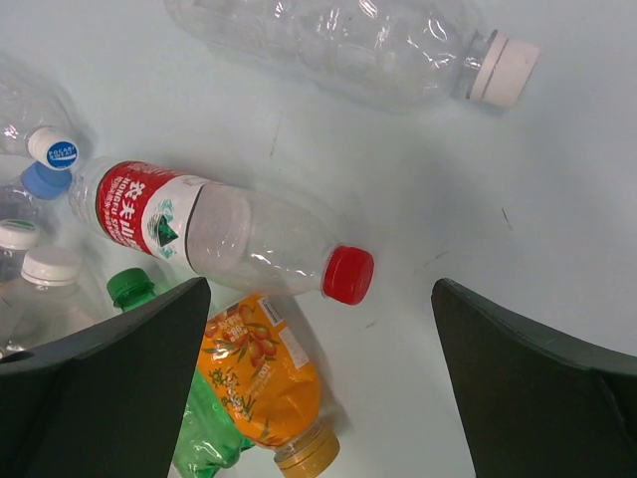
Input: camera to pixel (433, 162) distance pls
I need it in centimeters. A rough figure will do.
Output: 22 cm
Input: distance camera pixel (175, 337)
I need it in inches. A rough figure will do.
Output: 5 in
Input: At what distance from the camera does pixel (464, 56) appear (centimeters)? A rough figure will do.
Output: 20 cm
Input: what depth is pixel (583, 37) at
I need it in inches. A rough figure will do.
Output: 7 in
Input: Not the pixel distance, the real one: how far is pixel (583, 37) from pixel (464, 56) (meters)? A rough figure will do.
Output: 0.06 m
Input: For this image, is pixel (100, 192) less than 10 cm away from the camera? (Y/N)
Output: N
